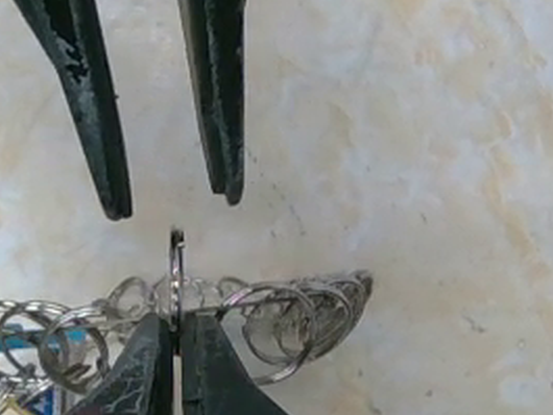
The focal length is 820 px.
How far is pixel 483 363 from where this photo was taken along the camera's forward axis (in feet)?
1.088

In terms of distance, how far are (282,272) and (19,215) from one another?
0.107m

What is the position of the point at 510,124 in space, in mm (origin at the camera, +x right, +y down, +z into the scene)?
(99, -35, 358)

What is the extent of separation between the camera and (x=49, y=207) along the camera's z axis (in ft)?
1.050

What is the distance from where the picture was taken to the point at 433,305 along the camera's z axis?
334mm

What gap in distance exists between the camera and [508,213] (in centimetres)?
34.9

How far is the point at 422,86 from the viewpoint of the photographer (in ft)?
1.170

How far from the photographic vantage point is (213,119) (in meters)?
0.138

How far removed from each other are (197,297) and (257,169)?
59mm

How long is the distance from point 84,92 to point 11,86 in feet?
0.709

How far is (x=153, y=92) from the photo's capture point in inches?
13.31

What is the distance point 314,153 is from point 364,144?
0.022 m

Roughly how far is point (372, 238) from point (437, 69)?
81mm

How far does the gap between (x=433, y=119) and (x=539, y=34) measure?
0.065m

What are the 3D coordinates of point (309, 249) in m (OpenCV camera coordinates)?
(0.013, 0.017, 0.332)

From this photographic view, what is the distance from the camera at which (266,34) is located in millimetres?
352

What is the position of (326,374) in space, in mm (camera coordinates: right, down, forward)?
(19, 65, 321)

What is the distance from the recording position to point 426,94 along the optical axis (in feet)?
1.168

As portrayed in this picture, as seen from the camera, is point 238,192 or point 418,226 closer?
point 238,192
